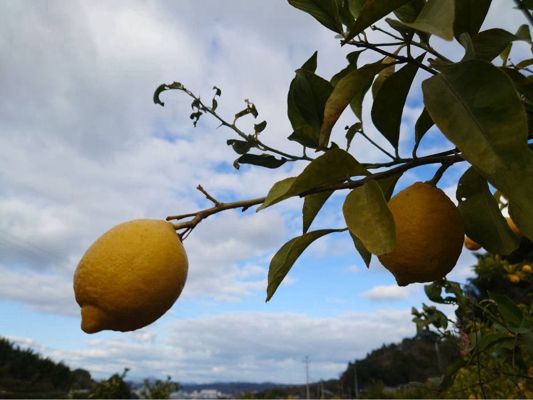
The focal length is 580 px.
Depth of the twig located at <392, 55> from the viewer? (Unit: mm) 341
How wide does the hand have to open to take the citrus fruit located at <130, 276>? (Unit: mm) 65
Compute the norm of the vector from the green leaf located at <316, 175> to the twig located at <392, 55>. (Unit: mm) 84
